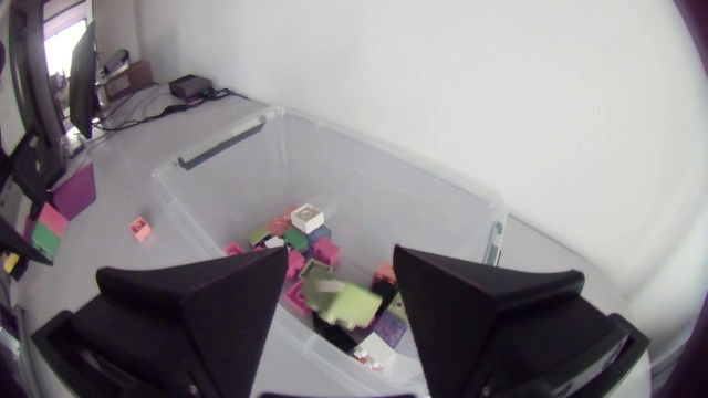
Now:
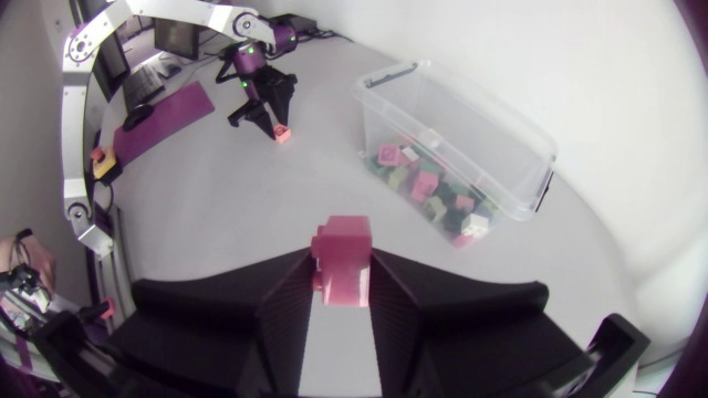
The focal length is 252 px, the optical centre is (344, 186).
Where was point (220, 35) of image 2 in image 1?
[122, 107]
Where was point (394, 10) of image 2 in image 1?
[280, 53]
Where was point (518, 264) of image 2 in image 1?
hidden
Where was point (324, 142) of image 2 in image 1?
[184, 237]
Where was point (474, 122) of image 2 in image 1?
[358, 186]
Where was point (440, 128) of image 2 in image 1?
[319, 201]
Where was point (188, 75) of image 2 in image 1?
[85, 156]
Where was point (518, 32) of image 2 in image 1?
[425, 41]
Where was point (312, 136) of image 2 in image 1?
[173, 230]
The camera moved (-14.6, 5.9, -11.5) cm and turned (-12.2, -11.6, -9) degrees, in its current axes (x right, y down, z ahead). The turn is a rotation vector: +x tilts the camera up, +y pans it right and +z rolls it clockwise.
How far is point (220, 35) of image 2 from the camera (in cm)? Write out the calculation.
Match in image 1: (122, 107)
Lens distortion: too large to triangulate
Estimated depth ≈ 97.8 cm
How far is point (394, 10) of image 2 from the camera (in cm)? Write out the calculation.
Match in image 1: (280, 53)
Lens distortion: too large to triangulate
Estimated depth ≈ 63.0 cm
